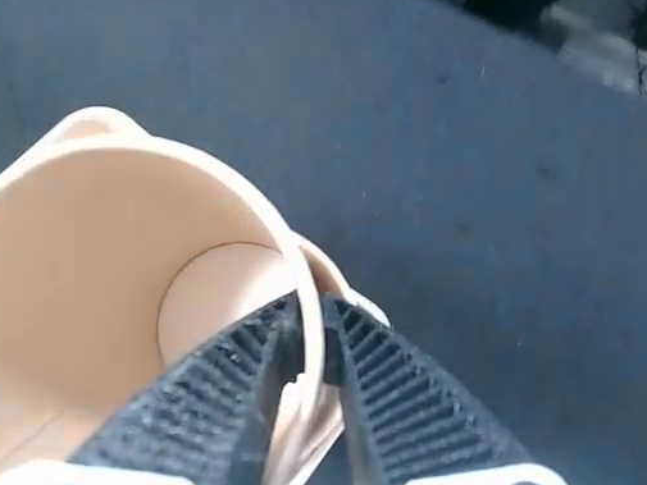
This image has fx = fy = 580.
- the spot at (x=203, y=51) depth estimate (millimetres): 395
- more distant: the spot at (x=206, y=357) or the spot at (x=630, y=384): spot at (x=630, y=384)
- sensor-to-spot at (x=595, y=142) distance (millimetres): 383
